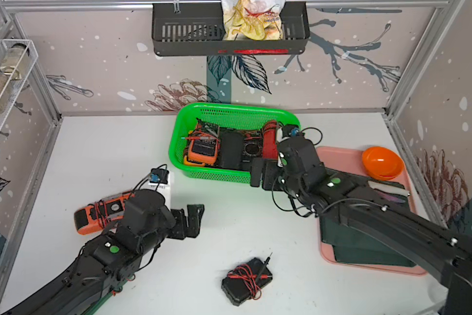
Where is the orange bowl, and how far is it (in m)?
(379, 162), 1.054 m
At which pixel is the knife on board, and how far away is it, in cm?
(395, 187), 101.7 cm
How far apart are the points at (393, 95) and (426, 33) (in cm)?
24.2
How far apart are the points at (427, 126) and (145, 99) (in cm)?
91.7
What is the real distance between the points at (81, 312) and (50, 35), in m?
0.77
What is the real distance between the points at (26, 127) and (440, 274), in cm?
111.2
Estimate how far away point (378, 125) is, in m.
1.22
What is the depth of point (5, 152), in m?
1.00
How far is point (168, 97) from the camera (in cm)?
124.1
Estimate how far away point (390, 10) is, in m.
1.01
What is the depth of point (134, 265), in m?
0.60
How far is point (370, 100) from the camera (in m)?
1.24
